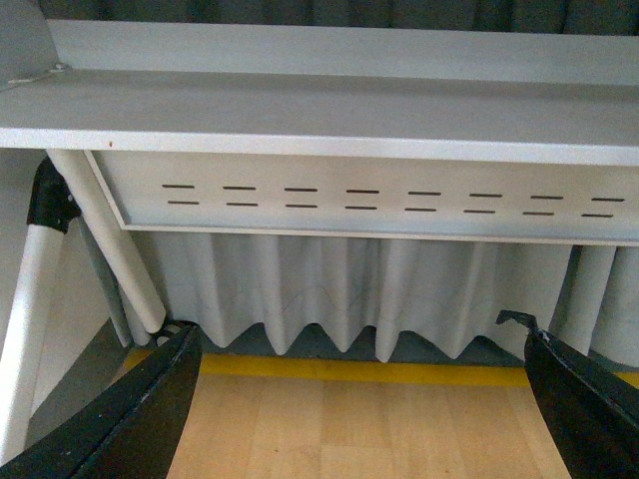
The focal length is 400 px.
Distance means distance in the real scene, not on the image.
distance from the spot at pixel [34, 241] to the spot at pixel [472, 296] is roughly 71.6 centimeters
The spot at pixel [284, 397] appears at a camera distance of 75.0 centimeters.
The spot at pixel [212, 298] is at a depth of 74.4 centimeters.
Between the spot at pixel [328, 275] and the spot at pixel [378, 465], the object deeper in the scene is the spot at pixel [328, 275].
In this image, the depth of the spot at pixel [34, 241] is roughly 55.1 centimeters.
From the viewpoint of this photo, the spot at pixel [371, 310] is 79.9 centimeters away.
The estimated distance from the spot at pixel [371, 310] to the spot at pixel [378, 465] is 27.5 centimeters.
